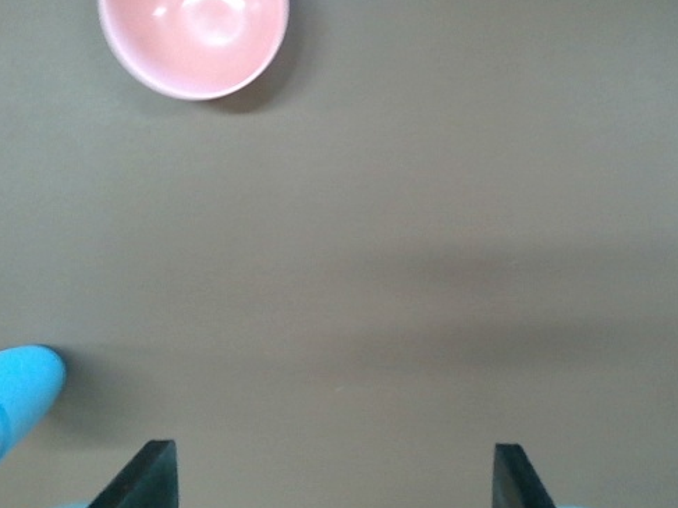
Quick one: depth of the spot at pixel column 493, row 184 (cm)?
47.6 cm
100 cm: is the spot at pixel column 661, row 267 farther than that from the camera? Write 1 for yes and 0 for no.
0
Depth estimate for the spot at pixel column 533, row 304, please. In cm, please.
49.4 cm
